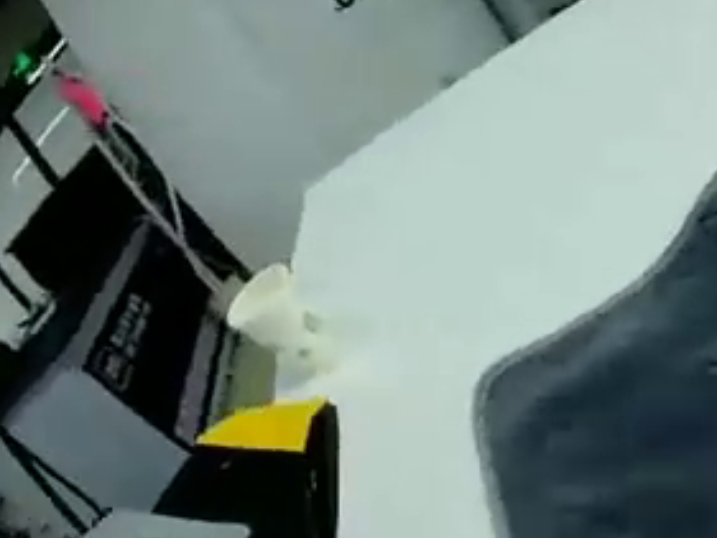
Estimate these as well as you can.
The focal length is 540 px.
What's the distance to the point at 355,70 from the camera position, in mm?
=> Approximately 2401 millimetres.
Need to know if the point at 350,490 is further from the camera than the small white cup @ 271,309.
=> No.
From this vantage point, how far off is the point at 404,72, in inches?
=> 95.2 inches or so.
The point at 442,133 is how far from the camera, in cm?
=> It's about 70.2 centimetres away.
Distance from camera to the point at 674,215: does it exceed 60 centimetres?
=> No.
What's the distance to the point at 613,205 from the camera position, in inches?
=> Approximately 14.5 inches.
